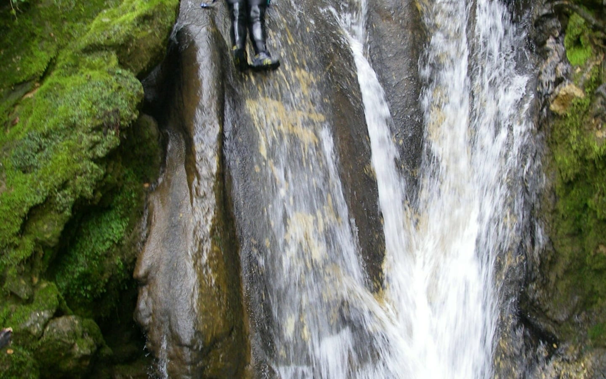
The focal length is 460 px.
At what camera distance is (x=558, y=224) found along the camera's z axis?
15.6 feet

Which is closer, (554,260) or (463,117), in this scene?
(554,260)

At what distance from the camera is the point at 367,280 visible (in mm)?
5098

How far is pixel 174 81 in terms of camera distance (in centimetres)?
498

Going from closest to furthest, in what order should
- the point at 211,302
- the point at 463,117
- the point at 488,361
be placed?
the point at 211,302 < the point at 488,361 < the point at 463,117

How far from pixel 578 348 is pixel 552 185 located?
5.37 feet

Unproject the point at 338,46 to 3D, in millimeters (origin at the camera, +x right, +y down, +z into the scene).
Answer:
(467, -1898, 6160)

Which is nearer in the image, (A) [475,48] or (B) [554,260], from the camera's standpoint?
(B) [554,260]

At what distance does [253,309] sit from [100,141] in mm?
2088

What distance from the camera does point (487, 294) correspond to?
499 cm

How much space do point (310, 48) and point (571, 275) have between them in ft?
13.0

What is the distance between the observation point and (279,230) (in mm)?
4820

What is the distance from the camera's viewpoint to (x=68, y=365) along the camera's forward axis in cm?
359

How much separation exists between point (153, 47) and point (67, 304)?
2.55 m

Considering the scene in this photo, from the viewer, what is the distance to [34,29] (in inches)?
177

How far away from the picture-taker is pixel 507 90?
5.55m

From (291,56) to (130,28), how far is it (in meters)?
1.95

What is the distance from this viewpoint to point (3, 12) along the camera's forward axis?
4426mm

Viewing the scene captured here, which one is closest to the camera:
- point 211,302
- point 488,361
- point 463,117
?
point 211,302

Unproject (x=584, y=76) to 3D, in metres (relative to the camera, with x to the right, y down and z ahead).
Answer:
(2.90, -1.16, 4.78)

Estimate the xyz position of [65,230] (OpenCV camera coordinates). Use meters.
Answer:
(-2.03, 0.35, 3.97)

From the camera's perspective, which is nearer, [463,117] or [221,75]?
[221,75]

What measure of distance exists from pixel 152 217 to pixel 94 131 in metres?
0.98
